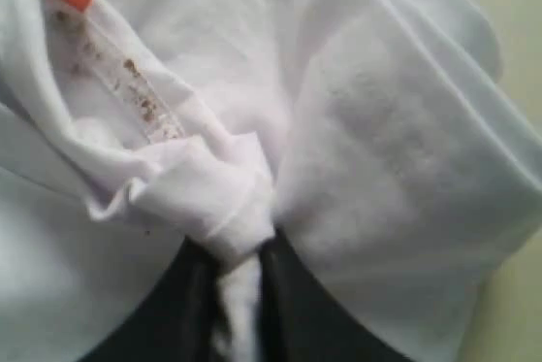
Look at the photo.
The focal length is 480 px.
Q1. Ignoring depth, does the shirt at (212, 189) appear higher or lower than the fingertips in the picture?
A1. higher

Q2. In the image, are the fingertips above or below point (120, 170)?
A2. below

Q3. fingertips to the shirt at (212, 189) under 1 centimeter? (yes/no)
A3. no

